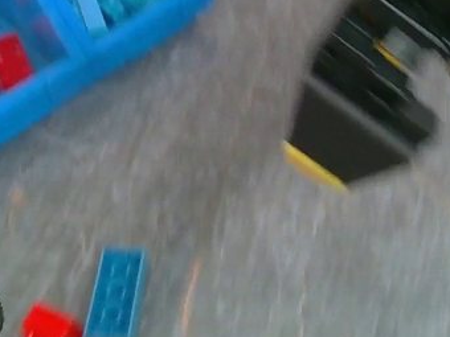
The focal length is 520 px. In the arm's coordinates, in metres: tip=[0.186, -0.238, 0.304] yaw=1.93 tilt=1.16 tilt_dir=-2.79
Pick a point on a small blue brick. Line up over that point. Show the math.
Small blue brick: pixel (111, 325)
Going straight down, the gripper lands: below the picture
Offset right in the picture ≈ -0.094 m
Offset up in the picture ≈ 0.078 m
Picture right, in the arm's axes = (cos(yaw), sin(yaw)) = (cos(1.93), sin(1.93)) = (-0.352, 0.936)
Picture up, in the arm's axes = (-sin(yaw), cos(yaw)) = (-0.936, -0.352)
Move = offset right * picture right + offset up * picture up = -0.094 * (-0.352, 0.936) + 0.078 * (-0.936, -0.352) = (-0.040, -0.115) m
New position = tip + move = (0.186, -0.238) + (-0.040, -0.115) = (0.146, -0.353) m
Distance to move = sqrt((-0.040)^2 + (-0.115)^2) = 0.122 m
Lined up already (within 0.02 m)? 0.122 >= 0.02, so no
